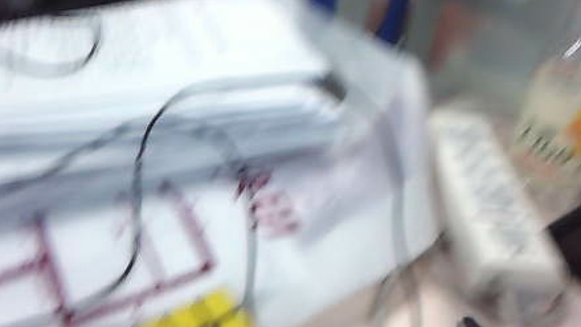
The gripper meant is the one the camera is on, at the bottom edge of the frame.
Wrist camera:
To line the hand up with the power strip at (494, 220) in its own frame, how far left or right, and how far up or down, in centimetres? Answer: Move 15.5 cm to the right and 21.5 cm down.
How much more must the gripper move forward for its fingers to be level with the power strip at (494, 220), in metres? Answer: About 0.253 m along the axis.
